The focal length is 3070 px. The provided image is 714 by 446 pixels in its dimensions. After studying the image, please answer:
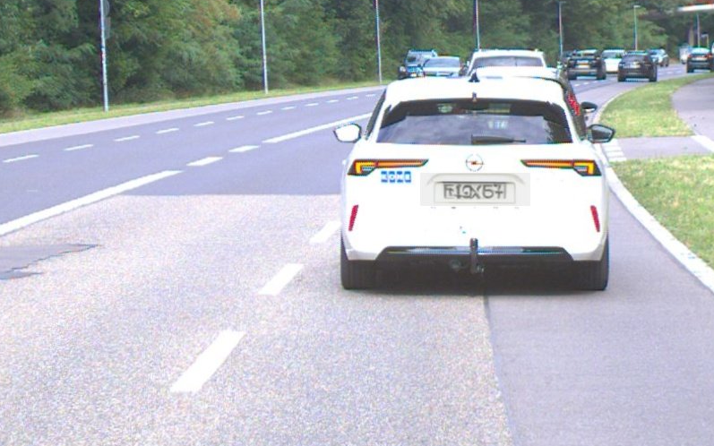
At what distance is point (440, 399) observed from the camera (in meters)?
13.8

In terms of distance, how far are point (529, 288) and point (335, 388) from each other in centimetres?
641

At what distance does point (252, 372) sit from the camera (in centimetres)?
1505

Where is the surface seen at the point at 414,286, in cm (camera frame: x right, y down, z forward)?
(39, 42, 2088)

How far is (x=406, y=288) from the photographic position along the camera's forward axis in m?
20.5

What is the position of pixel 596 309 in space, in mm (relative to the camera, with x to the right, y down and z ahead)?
(1473, 529, 18922)

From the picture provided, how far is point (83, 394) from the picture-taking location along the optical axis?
13969mm

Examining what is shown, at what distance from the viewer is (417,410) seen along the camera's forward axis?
13446mm

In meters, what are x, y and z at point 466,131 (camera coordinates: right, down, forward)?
(0.68, -0.57, 19.15)

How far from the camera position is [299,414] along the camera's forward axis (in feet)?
43.5

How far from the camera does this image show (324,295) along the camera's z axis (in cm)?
2015

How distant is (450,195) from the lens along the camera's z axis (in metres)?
19.0

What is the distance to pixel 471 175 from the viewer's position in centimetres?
1891

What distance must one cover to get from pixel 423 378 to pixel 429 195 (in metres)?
4.26
